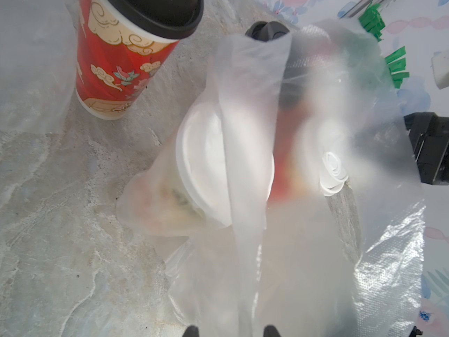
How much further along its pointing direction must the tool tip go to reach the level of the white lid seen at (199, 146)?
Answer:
Around 3.7in forward.
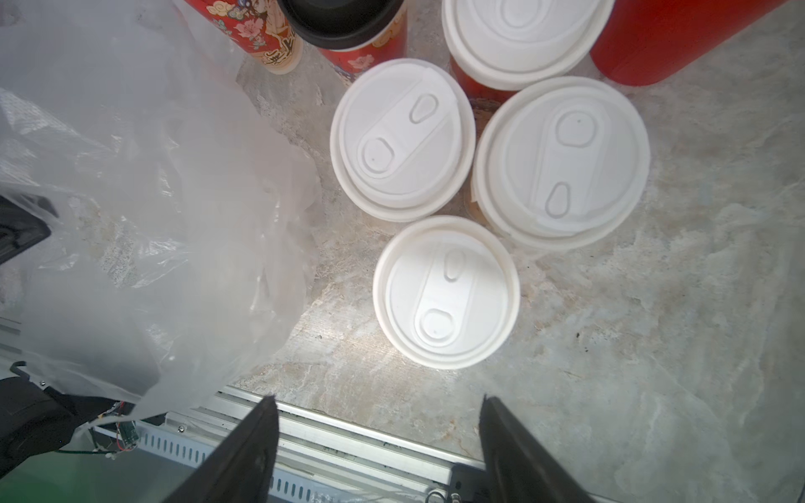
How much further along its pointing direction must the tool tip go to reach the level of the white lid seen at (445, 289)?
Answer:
Around 3.0in forward.
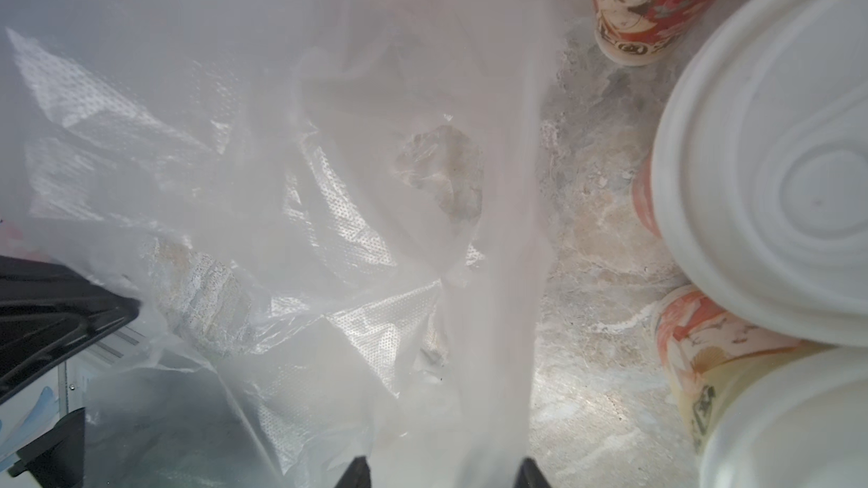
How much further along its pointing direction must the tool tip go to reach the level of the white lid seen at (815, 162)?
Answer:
Around 0.8in forward.
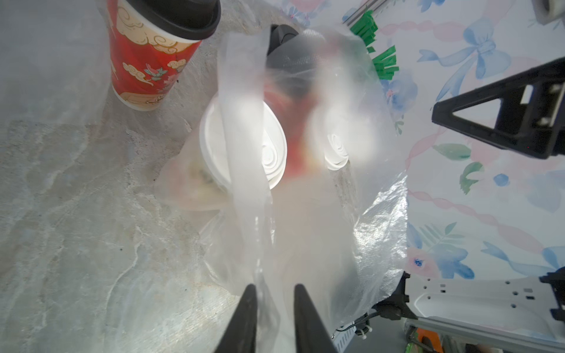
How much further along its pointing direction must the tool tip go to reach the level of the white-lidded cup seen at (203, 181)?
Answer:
Around 3.8in forward.
